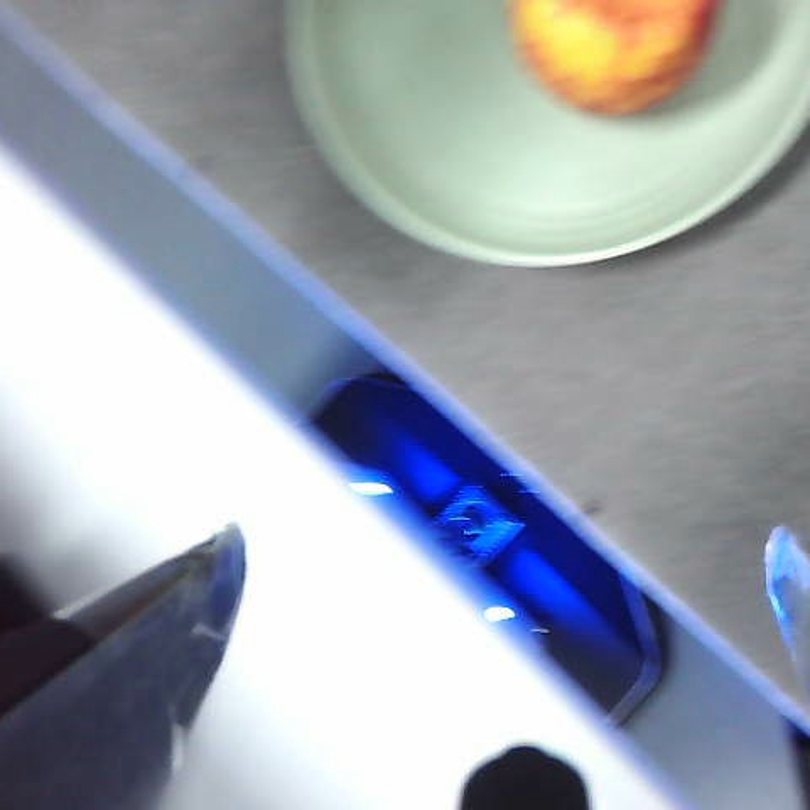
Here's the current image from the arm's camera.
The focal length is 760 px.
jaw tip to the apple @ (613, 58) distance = 171 mm
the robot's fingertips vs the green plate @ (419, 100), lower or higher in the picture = lower
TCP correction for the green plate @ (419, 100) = left 37 mm, then up 75 mm
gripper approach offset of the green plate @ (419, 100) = 218 mm
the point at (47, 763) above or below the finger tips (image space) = below
